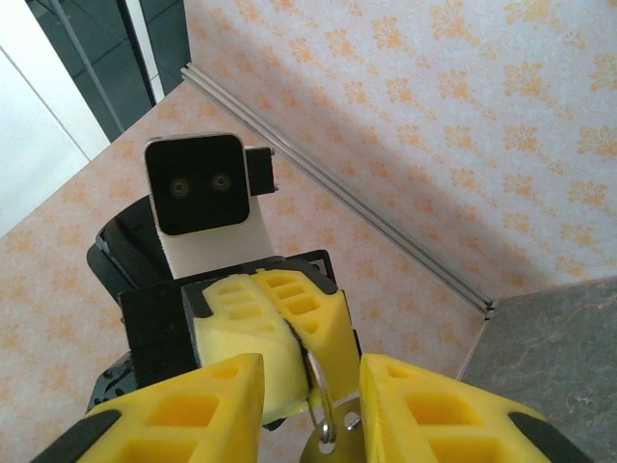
ok so the surface at (218,204) and the surface at (520,144), which one is further away from the camera in this shot
(A) the surface at (520,144)
(B) the surface at (218,204)
A
What is the distance between the camera and the surface at (510,106)?
(A) 241 mm
(B) 509 mm
(C) 114 mm
B
Give the depth of the surface at (517,283) relative to the camera.
(A) 805 mm
(B) 5300 mm
(C) 2828 mm
(D) 1509 mm
A
how far away is the surface at (279,109) from the camera in this shot
(A) 2049 mm
(B) 857 mm
(C) 3167 mm
(D) 1325 mm
B
How long would a straight line from the surface at (279,109) to the surface at (218,204) be?
(A) 735 mm
(B) 1417 mm
(C) 2732 mm
A
